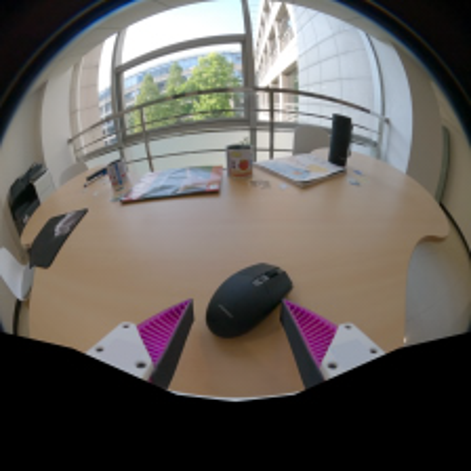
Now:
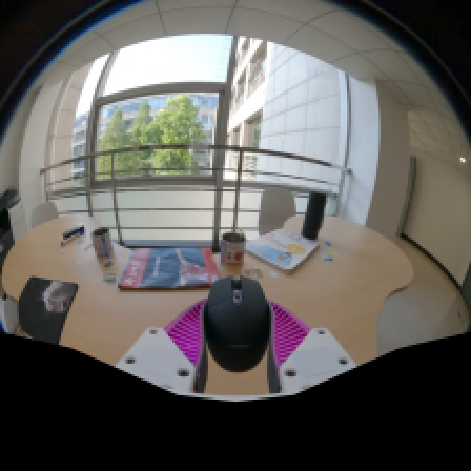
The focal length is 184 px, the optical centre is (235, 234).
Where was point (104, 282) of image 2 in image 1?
[110, 202]
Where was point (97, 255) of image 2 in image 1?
[112, 184]
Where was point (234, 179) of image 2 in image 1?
[267, 120]
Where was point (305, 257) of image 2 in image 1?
[326, 176]
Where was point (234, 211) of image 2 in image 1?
[269, 150]
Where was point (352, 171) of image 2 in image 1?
[389, 120]
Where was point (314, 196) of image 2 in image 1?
[338, 119]
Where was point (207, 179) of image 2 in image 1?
[239, 121]
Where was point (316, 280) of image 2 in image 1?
[334, 197]
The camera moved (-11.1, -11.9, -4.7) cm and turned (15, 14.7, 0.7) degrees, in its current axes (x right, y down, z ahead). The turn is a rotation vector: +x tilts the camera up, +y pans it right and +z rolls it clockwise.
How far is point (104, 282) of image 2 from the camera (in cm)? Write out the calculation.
In image 1: (110, 202)
Lens distortion: too large to triangulate
Estimated depth: about 39.8 cm
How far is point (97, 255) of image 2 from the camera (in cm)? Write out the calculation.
In image 1: (112, 184)
Lens distortion: too large to triangulate
Estimated depth: about 48.7 cm
